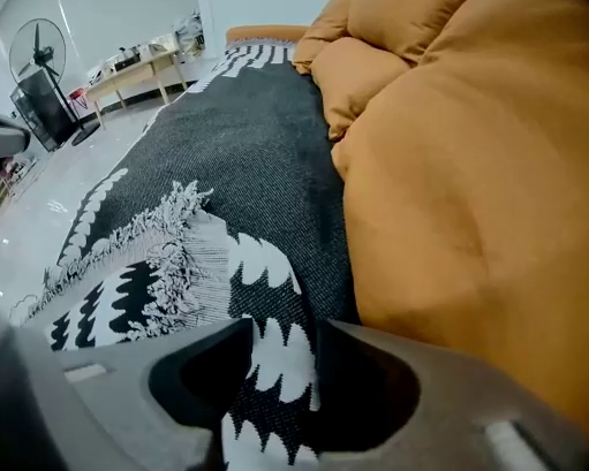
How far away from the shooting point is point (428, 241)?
6.6 centimetres

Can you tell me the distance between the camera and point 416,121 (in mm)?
85

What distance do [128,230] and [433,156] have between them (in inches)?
10.18

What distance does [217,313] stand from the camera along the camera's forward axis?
0.330 feet

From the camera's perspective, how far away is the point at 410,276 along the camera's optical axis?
68 mm

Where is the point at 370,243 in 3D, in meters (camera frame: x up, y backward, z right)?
(-0.004, -0.094, 0.043)

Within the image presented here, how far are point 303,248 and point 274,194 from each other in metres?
0.062

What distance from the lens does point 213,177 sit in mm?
171

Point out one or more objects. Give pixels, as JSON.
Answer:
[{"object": "black pedestal fan", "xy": [38, 62]}]

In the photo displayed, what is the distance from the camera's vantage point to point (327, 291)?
120 millimetres

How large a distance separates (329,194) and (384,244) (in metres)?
0.096

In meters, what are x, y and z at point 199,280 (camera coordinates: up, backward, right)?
(-0.032, -0.109, -0.065)

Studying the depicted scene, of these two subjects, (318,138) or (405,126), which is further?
(318,138)

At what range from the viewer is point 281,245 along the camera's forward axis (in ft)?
0.449

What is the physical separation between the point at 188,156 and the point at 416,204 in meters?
0.244

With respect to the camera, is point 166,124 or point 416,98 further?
point 166,124

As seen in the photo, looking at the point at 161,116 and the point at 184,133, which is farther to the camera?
the point at 161,116

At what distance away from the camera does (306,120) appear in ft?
0.824
